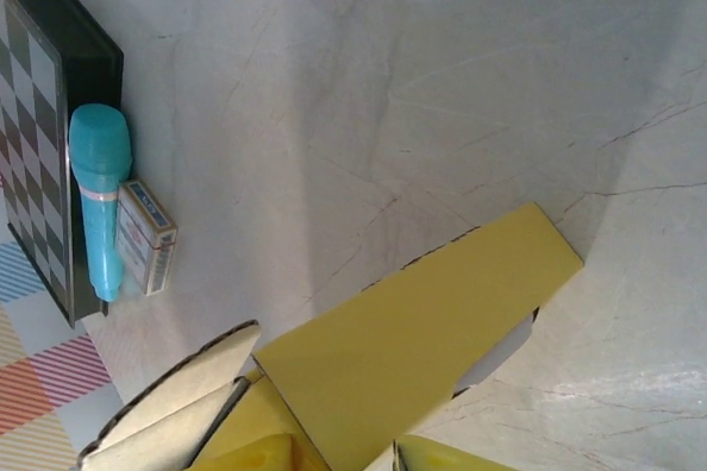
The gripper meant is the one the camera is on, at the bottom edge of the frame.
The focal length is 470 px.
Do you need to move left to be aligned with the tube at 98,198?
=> Yes
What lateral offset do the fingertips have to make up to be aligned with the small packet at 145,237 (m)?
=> 0.160 m left
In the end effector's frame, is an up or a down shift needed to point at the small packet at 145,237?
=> Down
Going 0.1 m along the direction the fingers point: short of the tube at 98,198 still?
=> Yes
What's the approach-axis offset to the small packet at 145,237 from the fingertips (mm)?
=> 286 mm
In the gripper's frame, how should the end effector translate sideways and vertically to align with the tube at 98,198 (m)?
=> 0.202 m left, then 0.034 m down
